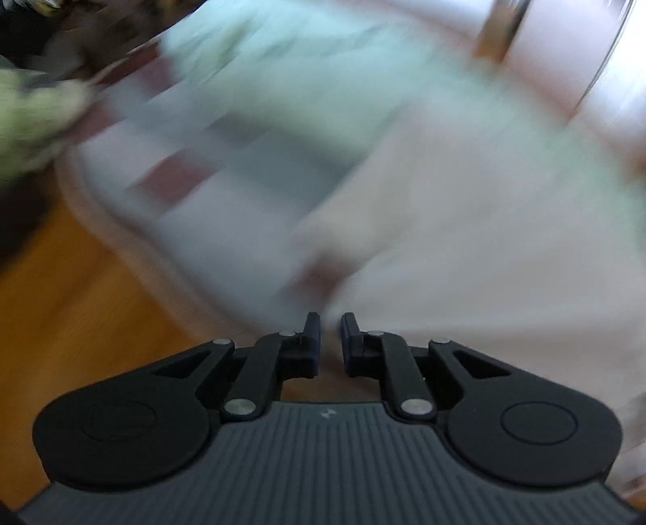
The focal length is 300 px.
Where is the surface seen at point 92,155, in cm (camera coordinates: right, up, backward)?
(-31.9, 13.9, -29.7)

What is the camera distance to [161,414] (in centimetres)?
5.5

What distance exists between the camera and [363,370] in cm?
10.3

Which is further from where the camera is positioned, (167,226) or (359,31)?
(359,31)

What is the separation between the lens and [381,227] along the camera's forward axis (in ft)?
0.85

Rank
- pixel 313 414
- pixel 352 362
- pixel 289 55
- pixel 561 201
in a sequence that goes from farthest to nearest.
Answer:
pixel 289 55
pixel 561 201
pixel 352 362
pixel 313 414

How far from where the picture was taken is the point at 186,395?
0.06 m

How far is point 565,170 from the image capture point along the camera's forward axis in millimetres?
328

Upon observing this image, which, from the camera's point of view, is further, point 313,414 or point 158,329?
point 158,329

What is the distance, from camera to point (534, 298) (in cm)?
22.6

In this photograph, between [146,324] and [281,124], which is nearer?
[146,324]

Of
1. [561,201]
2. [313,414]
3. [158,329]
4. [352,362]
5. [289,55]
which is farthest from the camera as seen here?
[289,55]

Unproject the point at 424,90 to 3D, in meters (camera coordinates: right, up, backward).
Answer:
(0.135, 0.233, -0.357)

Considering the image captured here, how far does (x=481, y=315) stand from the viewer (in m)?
0.21

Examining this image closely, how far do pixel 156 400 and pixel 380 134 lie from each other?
313 millimetres

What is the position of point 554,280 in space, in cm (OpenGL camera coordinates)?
(22.4, -2.2, -23.5)

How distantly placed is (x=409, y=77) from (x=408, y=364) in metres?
0.43

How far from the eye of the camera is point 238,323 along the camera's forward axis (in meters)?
0.23

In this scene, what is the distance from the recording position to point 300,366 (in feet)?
0.33

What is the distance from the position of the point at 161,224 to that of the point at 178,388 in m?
0.24

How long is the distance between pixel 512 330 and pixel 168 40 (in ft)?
1.89

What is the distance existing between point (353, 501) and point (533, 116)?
58.1cm

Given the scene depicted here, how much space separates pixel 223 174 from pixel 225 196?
0.03 m
